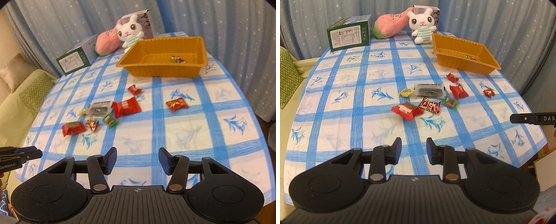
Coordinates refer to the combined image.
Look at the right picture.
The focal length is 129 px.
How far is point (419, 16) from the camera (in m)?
0.492
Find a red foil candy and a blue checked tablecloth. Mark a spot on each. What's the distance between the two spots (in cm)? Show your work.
Red foil candy: pixel (430, 107), depth ≈ 31.1 cm
Blue checked tablecloth: pixel (348, 103), depth ≈ 31.0 cm
Gap across the image ≈ 21.2 cm
Depth gap = 31.1 - 31.0 = 0.1 cm
Distance = √(gap across the image² + depth gap²) = √(21.2² + 0.1²) = 21.2 cm
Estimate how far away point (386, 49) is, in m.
0.508
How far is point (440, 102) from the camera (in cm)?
31.7
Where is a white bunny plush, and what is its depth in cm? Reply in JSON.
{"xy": [422, 25], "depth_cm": 51.1}
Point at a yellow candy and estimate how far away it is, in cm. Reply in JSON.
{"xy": [405, 92], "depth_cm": 33.2}
